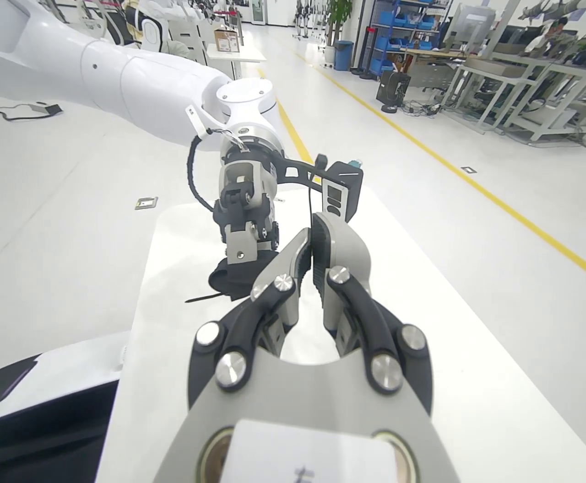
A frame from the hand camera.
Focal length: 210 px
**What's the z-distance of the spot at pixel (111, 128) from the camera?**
2.15 m

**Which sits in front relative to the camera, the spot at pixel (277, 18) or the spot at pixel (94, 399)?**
the spot at pixel (94, 399)

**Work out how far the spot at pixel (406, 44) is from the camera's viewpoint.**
3.91 m

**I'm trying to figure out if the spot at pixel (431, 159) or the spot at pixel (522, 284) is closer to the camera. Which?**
the spot at pixel (522, 284)

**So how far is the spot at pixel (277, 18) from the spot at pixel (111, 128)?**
5.95 m

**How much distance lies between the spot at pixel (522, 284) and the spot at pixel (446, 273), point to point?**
0.45 m

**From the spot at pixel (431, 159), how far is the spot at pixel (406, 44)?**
3.23 m

